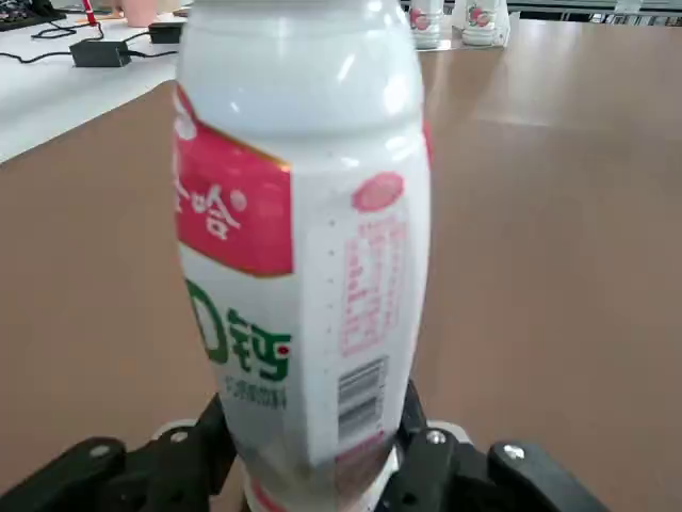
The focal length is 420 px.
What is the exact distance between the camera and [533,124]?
1.627 feet

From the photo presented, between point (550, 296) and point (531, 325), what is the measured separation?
0.034 m

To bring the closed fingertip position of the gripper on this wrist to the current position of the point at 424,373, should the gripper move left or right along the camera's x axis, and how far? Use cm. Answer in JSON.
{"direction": "right", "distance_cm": 5.2}

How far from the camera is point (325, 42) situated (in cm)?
6.2

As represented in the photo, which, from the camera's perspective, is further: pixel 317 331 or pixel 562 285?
pixel 562 285

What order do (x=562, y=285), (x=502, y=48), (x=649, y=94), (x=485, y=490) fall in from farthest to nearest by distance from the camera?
(x=502, y=48) > (x=649, y=94) > (x=562, y=285) > (x=485, y=490)

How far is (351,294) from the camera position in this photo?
0.078 metres

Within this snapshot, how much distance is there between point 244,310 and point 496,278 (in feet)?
0.768

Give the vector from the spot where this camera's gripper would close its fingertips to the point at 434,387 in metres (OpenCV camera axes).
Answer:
(0.055, 0.014, 0.057)

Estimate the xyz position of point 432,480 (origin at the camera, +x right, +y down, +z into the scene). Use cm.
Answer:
(1.8, 4.5, 8.5)

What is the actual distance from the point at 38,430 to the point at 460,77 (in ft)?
2.203

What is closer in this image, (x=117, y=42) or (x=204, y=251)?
(x=204, y=251)

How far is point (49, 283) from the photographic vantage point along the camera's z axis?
27.3cm

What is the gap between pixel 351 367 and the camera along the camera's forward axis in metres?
0.090

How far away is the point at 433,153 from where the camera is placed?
1.415ft

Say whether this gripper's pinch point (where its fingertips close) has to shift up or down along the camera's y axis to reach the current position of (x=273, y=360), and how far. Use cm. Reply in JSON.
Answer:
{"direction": "up", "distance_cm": 3.1}

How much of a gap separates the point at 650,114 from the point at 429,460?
612 millimetres

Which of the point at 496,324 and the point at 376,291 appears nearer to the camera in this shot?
the point at 376,291

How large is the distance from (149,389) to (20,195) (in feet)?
0.879

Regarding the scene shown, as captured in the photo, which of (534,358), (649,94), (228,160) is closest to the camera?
(228,160)

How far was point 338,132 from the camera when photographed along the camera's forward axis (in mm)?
65

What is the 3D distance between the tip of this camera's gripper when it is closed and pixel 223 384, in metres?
0.062

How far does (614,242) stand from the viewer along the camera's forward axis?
310 millimetres

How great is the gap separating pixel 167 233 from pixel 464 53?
678mm

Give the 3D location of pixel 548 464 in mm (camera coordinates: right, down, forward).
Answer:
(47, 46, 94)

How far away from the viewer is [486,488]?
0.308 feet

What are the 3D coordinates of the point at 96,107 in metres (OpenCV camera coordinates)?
(-0.329, -0.207, 0.547)
